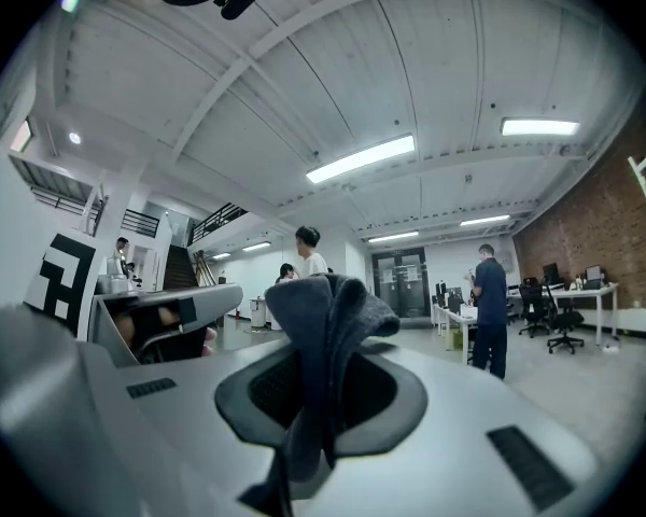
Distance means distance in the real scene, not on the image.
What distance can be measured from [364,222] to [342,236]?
0.654 metres

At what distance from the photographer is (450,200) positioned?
2.603 m

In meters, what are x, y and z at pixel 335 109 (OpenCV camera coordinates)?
(0.116, -1.456, 1.231)

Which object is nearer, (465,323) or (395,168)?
(465,323)

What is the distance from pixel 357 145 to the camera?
5.493 feet

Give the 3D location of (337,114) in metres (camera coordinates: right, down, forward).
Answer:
(0.141, -1.442, 1.290)

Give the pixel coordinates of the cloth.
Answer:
(326, 331)

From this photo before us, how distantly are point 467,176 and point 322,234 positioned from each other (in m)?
3.171

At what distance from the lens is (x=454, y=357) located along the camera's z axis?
6.325ft

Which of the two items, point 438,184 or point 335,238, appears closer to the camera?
point 438,184

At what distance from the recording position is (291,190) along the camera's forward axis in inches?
100.28

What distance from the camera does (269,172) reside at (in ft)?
6.979

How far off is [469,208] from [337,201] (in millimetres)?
2994

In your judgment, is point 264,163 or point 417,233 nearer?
point 264,163

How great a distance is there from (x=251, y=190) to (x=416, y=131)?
254.1 centimetres

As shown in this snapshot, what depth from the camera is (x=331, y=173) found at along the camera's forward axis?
1655 millimetres

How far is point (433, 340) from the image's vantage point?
2.878 meters

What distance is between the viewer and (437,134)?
132.6 centimetres
